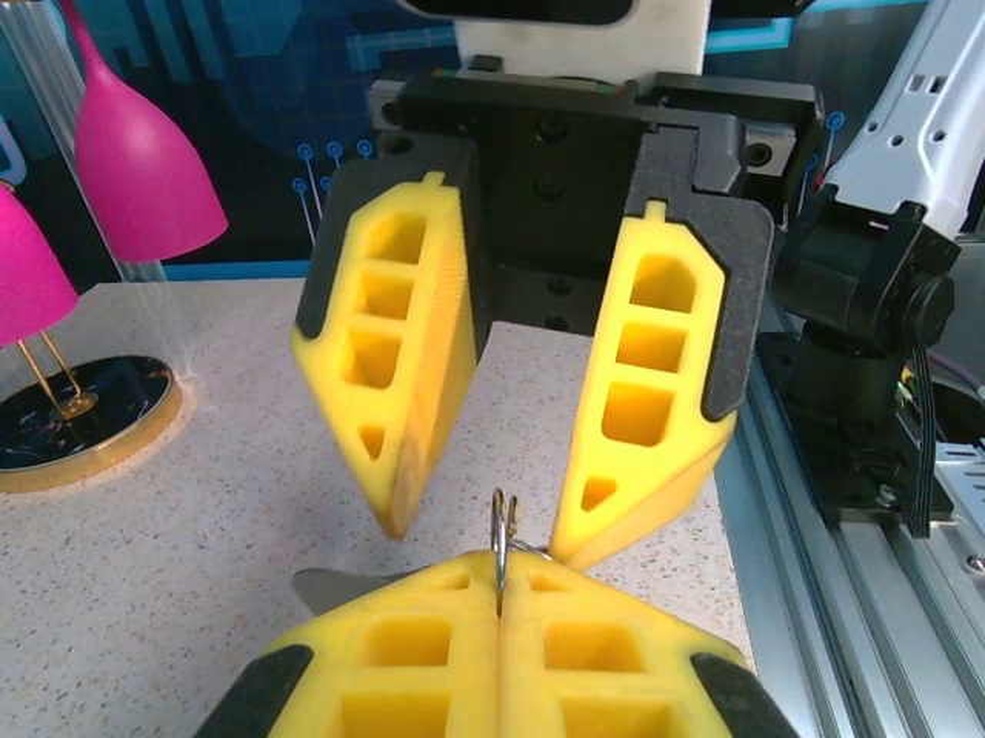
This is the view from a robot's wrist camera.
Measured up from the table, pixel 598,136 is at 25 cm.
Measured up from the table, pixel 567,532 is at 21 cm.
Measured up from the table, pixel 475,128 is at 26 cm.
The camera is 28 cm above the table.
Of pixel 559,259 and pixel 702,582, pixel 559,259 is higher.
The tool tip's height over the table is 20 cm.
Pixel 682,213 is 24 cm above the table.
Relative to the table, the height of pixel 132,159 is 21 cm.
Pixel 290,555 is 0 cm above the table.
